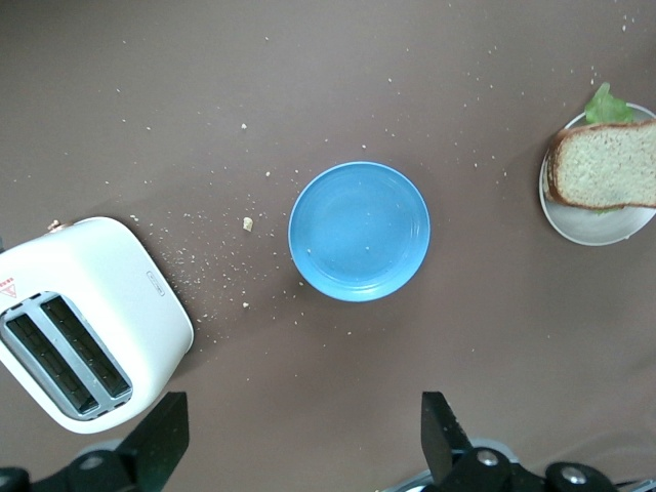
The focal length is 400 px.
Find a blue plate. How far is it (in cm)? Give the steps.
Pixel: (359, 220)
Endpoints: (288, 231), (429, 231)
Size in pixels = 429 - 288 = 141 px
True size ≈ 19.7 cm
Depth = focal length · true size / size in pixels = 400 · 19.7 / 141 = 55.9 cm
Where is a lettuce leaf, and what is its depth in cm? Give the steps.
Pixel: (605, 108)
Endpoints: (588, 103), (624, 101)
Size in pixels = √((624 - 588)² + (103 - 101)²) = 36 px
True size ≈ 4.9 cm
Depth = focal length · true size / size in pixels = 400 · 4.9 / 36 = 54.4 cm
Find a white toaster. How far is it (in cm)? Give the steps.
Pixel: (96, 332)
Endpoints: (30, 241), (142, 409)
Size in pixels = √((142 - 30)² + (409 - 241)²) = 202 px
True size ≈ 21.3 cm
Depth = focal length · true size / size in pixels = 400 · 21.3 / 202 = 42.2 cm
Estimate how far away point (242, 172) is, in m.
0.543
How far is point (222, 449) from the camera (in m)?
0.651
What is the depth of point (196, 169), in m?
0.538
